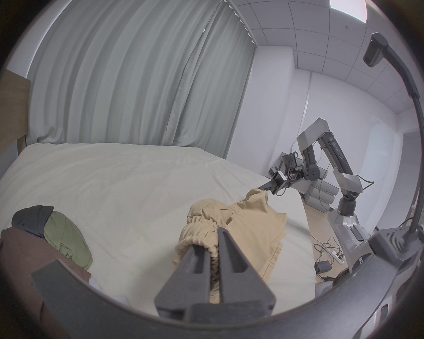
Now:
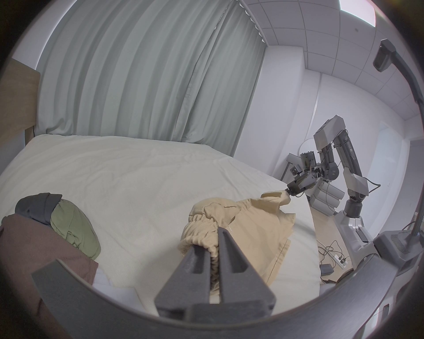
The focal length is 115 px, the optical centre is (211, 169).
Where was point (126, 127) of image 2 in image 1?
[116, 133]
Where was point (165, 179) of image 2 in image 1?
[155, 186]
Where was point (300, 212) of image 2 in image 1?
[292, 211]
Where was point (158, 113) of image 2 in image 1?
[148, 118]
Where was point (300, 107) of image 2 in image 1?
[291, 107]
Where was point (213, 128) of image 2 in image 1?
[204, 131]
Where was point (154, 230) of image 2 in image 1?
[144, 240]
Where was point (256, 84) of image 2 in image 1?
[246, 85]
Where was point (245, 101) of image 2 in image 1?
[235, 102]
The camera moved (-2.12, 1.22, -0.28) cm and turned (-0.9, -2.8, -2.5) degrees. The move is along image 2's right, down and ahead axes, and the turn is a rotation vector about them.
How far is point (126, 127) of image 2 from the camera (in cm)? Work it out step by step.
Same point in image 1: (116, 133)
Lens distortion: too large to triangulate
Depth by eye ≈ 86.4 cm
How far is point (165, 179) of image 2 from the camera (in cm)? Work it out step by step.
Same point in image 1: (155, 186)
Lens distortion: too large to triangulate
Depth by eye ≈ 44.8 cm
